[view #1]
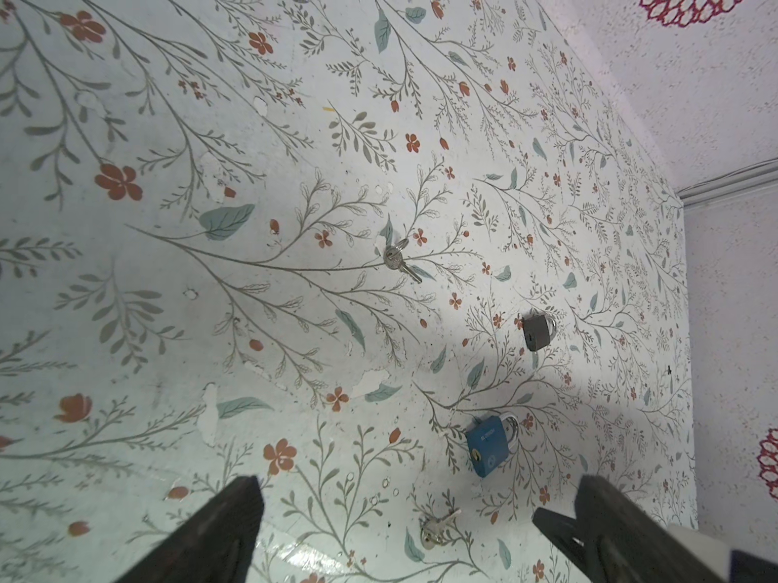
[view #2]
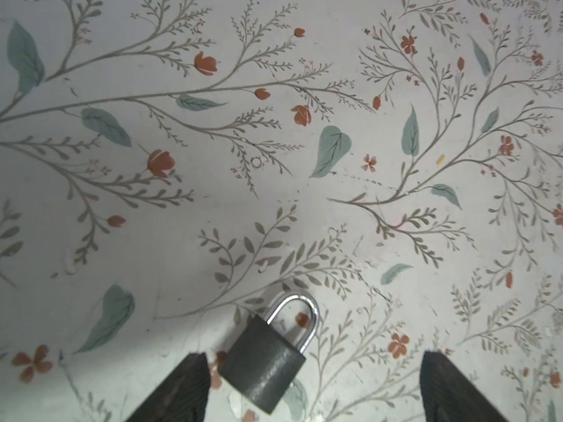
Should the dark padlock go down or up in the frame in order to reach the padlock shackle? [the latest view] up
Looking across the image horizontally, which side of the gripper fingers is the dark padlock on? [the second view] left
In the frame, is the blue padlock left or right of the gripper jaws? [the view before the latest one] right
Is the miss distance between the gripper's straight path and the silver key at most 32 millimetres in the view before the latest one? yep
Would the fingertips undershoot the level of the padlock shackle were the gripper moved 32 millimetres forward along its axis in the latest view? yep
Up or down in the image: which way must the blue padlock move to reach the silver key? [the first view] up
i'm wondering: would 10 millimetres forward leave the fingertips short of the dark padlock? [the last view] yep
